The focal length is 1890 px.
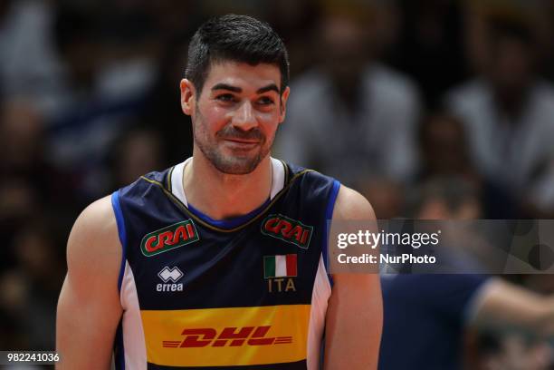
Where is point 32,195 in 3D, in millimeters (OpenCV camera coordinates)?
(-1949, 83, 15031)

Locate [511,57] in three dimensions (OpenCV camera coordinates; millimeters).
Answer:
(1998, -1082, 16062)

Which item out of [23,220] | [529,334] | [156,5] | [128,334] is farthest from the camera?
[156,5]

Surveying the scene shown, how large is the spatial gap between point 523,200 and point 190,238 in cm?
823

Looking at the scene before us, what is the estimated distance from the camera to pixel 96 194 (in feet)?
49.6

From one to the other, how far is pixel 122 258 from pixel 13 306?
640cm

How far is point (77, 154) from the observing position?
16.2 metres

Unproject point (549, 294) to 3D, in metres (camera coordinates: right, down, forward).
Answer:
(1.42, 0.57, 9.83)

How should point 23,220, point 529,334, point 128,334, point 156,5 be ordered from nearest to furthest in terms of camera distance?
point 128,334 → point 529,334 → point 23,220 → point 156,5

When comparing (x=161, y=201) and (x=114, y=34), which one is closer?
(x=161, y=201)

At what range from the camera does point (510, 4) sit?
17234 millimetres

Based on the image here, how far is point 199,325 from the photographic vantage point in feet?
22.3

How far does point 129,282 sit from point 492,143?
9478 mm

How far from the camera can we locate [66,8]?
16906 millimetres

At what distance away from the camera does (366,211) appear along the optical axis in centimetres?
704

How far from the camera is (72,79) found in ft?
54.2

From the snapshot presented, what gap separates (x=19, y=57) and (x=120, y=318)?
10.2 metres

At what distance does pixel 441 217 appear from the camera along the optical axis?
1006 centimetres

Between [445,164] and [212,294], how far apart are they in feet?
27.5

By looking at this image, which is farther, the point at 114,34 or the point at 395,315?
the point at 114,34

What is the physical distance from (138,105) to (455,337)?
6774 millimetres

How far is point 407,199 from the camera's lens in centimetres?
1145

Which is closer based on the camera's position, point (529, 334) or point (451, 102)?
point (529, 334)
